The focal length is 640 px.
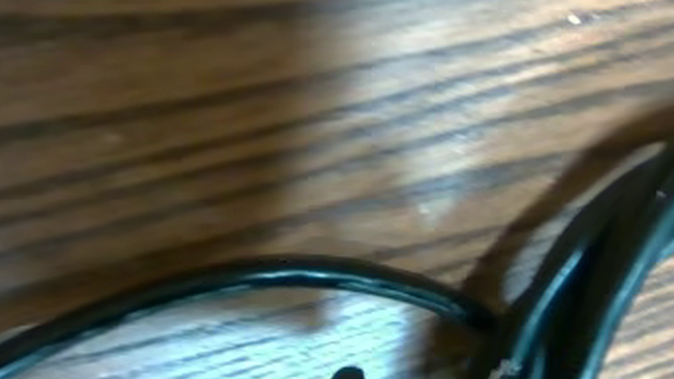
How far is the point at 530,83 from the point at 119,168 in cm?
6.2

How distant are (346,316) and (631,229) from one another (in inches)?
1.92

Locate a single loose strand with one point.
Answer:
(97, 314)

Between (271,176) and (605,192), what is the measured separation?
5.7 centimetres

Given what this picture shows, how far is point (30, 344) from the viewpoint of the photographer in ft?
0.327

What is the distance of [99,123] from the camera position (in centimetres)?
9.1

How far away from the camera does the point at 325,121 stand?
0.313 feet

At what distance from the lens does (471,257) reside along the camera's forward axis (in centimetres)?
10.8

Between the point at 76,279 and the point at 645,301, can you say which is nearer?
the point at 76,279

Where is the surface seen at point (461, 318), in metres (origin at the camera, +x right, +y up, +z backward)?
(0.022, -0.023, -0.112)

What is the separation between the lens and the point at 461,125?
9.9cm

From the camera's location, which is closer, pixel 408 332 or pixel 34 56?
pixel 34 56

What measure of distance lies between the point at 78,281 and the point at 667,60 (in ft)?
0.322

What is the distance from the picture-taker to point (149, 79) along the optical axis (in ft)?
0.294

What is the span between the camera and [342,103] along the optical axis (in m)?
0.095

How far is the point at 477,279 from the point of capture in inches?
4.34

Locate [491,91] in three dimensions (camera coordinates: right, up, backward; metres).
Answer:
(0.024, 0.015, -0.098)
